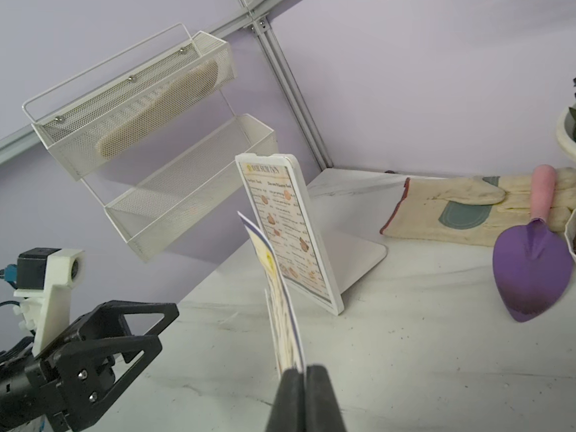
the purple trowel @ (533, 263) distance (gripper tips): 0.355m
